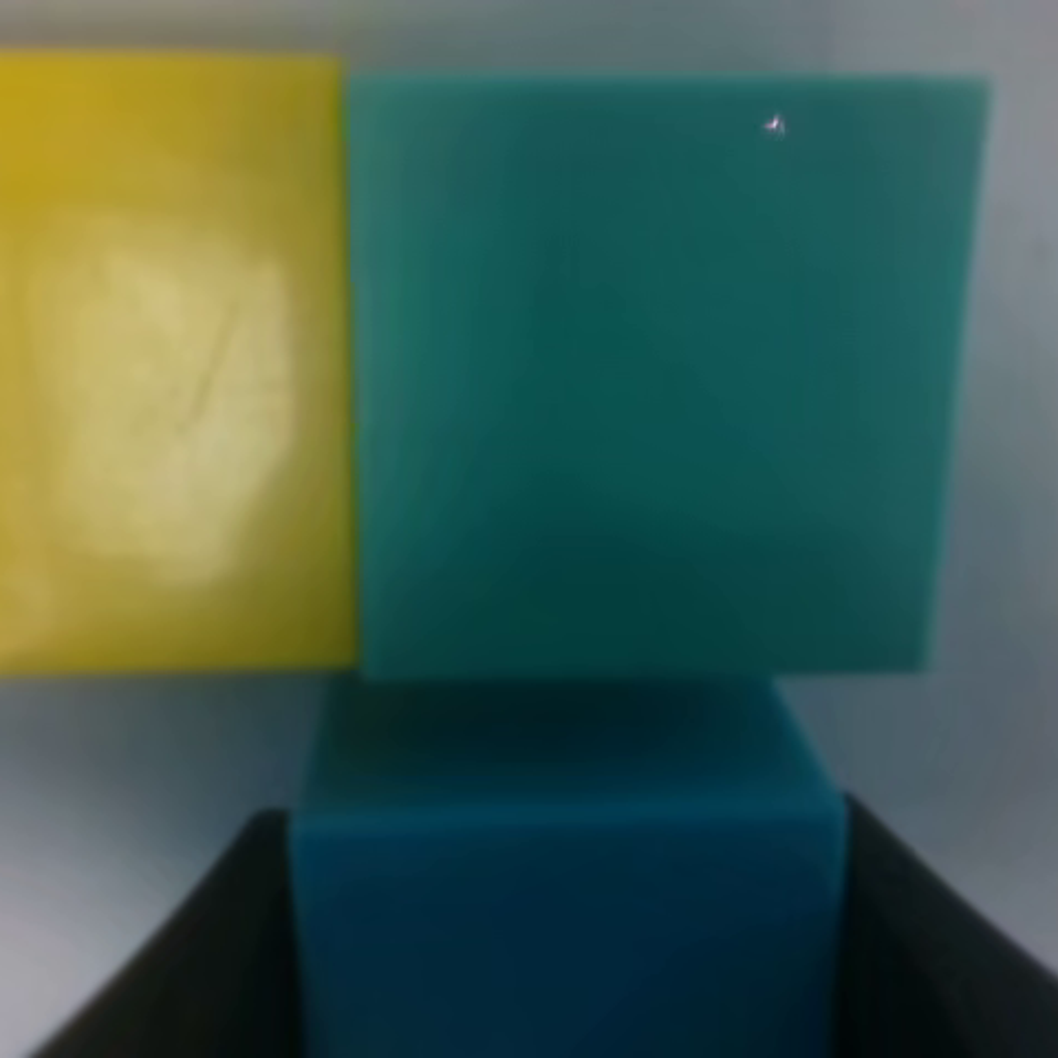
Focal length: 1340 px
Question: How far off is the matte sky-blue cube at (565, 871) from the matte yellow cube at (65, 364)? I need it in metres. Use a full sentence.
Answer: Measured in 3D, the distance from the matte yellow cube at (65, 364) to the matte sky-blue cube at (565, 871) is 0.051 m.

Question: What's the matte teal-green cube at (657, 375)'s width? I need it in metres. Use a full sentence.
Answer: The span of the matte teal-green cube at (657, 375) from edge to edge is 0.038 m.

